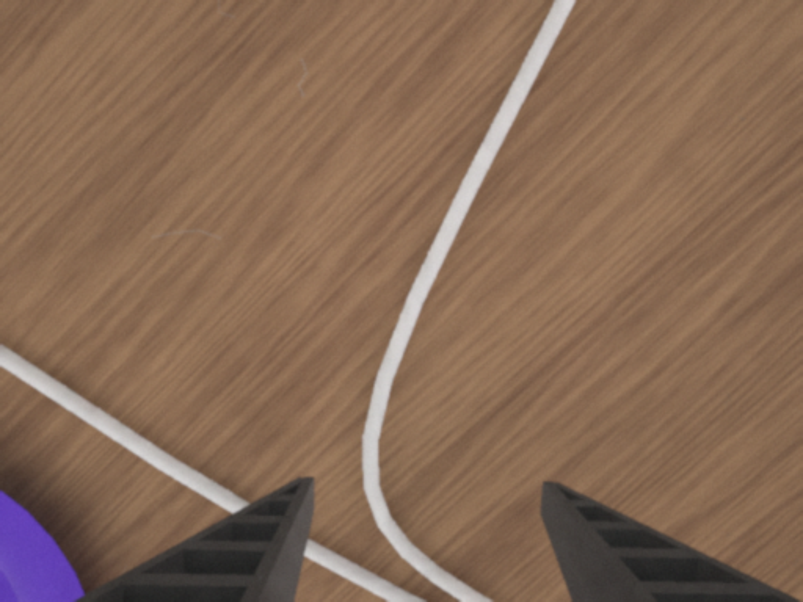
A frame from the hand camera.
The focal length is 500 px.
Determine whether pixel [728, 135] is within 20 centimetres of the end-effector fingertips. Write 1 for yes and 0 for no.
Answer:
1
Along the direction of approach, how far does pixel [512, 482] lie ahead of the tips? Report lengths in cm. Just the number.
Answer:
1.8
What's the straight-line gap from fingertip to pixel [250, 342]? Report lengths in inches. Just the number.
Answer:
3.0
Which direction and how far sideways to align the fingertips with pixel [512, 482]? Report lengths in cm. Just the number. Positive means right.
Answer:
3.0
